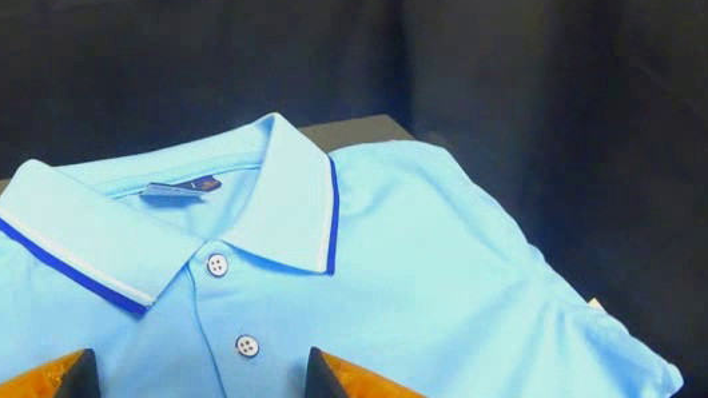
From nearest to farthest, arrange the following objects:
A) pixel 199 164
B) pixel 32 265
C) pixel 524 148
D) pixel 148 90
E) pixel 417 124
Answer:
pixel 32 265 → pixel 199 164 → pixel 148 90 → pixel 524 148 → pixel 417 124

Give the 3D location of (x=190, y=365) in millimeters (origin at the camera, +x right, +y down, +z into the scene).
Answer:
(-56, 72, 143)

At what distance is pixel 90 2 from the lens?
533mm

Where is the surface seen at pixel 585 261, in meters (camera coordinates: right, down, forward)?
(0.491, 0.140, 0.802)

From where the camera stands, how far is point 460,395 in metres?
0.166

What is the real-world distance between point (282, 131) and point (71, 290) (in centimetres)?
15.3

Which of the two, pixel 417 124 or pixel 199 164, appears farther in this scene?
pixel 417 124

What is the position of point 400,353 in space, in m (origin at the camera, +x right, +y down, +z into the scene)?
(0.023, 0.072, 0.173)

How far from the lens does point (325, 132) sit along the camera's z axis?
306 millimetres

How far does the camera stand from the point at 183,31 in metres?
0.663

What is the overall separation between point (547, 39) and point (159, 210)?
764 mm

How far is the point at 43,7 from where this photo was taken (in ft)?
1.607

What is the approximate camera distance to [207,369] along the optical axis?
144mm

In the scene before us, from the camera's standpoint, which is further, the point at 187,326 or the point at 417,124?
the point at 417,124

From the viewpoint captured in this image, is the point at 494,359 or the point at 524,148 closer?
the point at 494,359

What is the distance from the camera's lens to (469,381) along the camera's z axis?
17.3 centimetres

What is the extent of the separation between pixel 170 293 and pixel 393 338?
95 mm

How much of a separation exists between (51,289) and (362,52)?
34.57 inches

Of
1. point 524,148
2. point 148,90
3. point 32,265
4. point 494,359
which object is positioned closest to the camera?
point 32,265

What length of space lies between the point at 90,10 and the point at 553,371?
0.762 meters

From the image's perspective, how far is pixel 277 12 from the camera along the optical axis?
739mm

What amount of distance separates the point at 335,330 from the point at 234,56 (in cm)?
71.8

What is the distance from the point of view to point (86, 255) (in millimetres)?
149
